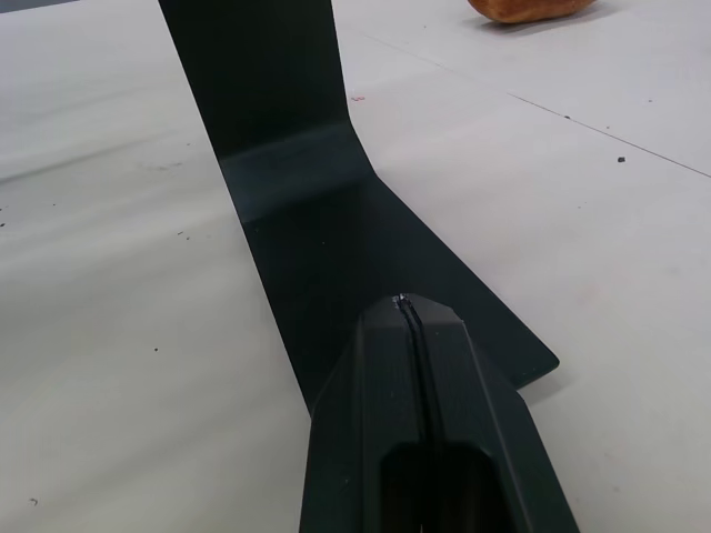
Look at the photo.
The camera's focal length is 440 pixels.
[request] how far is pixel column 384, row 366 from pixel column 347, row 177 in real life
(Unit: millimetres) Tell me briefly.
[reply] Looks like 104 mm.
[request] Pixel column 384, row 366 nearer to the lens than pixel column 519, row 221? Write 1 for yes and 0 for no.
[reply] 1
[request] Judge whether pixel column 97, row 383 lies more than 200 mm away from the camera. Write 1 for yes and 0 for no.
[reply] 0
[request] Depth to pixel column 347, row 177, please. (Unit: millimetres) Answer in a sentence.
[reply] Its depth is about 158 mm.
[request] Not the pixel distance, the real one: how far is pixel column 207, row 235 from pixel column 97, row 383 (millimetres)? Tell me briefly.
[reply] approx 57 mm
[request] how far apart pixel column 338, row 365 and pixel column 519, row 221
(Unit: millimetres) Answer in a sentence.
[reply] They're about 82 mm apart.
